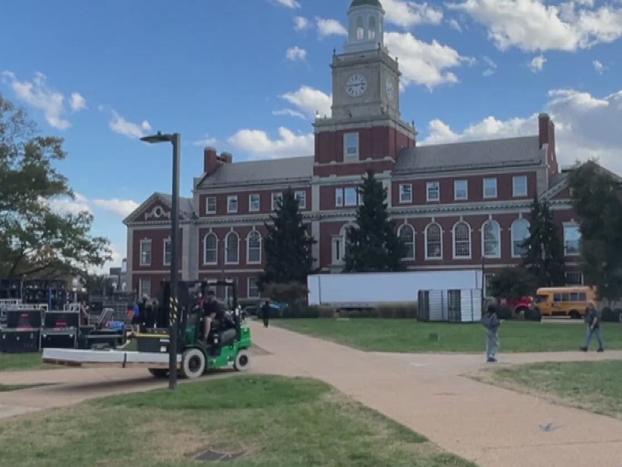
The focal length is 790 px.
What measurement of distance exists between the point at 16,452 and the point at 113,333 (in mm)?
16603

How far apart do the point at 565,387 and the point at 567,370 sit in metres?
3.59

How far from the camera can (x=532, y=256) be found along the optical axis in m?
65.5

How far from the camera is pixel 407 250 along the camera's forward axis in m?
75.0

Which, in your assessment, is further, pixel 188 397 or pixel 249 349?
pixel 249 349

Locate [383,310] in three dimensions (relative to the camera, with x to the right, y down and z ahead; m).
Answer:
(5.35, 5.62, 58.02)

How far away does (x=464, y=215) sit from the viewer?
73.2 meters

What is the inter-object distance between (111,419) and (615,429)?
7072mm

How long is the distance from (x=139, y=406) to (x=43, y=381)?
17.3 ft

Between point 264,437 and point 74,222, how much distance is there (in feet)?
172

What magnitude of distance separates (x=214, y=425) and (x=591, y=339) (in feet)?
63.2

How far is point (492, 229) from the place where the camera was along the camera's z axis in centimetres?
7203

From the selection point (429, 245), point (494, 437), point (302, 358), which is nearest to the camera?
point (494, 437)

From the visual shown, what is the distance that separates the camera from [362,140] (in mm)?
77246

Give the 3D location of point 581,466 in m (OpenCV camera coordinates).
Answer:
(2.82, 2.43, 8.12)

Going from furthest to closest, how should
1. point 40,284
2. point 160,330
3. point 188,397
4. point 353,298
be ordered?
point 353,298 > point 40,284 > point 160,330 > point 188,397

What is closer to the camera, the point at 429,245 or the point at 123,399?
the point at 123,399

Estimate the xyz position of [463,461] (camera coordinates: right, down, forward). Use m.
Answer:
(1.62, 2.42, 8.37)

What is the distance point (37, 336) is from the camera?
82.6ft

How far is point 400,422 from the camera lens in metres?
11.1

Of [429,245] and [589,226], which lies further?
[429,245]

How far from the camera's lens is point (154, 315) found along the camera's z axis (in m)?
20.1

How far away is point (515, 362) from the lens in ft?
68.6
